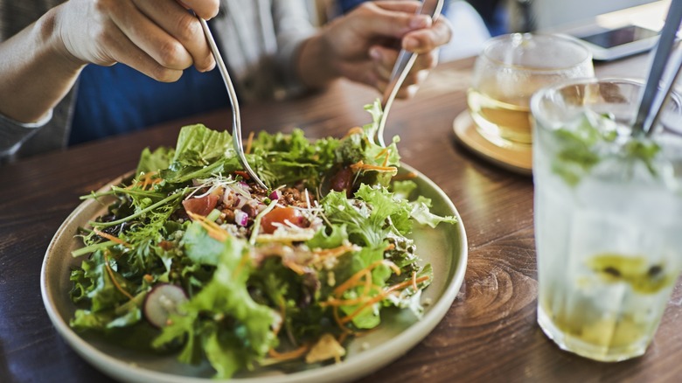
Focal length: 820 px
Distance (the cherry tomato @ (x=281, y=219), the silver fork @ (x=232, y=101))	0.093 m.
depth of the shredded carrot @ (x=381, y=297)	0.445 m.
the silver fork @ (x=232, y=101) camera depth	0.533 m.
the radish slice @ (x=163, y=303) distance from lens	0.444 m.
Euclidean the shredded carrot @ (x=381, y=297)–the radish slice @ (x=163, y=303)	0.119 m.
farther from camera (the spot at pixel (x=358, y=26) vs the cherry tomato @ (x=281, y=219))	The spot at pixel (x=358, y=26).
viewer distance to the spot at pixel (x=166, y=307)	0.443 m.
